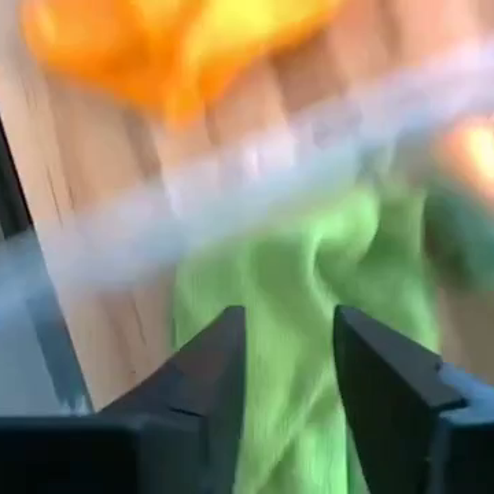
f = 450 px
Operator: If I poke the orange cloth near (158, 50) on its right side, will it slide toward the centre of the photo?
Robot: no
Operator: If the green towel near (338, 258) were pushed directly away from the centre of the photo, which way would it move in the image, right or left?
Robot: right
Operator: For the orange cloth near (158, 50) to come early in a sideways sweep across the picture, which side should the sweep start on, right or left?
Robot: left
